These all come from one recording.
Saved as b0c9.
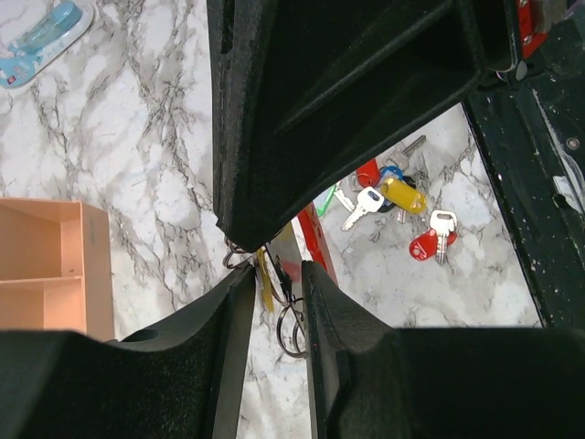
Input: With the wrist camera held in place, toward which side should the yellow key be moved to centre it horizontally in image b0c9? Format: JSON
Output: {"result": "left"}
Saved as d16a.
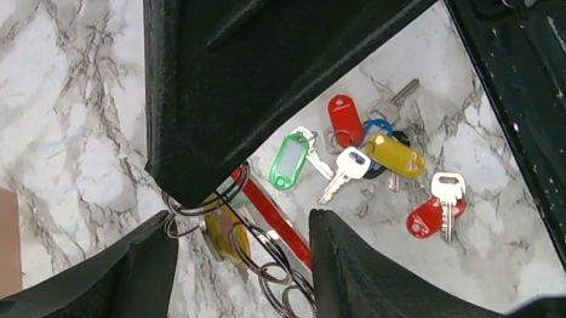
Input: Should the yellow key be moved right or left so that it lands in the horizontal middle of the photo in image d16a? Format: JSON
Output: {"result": "left"}
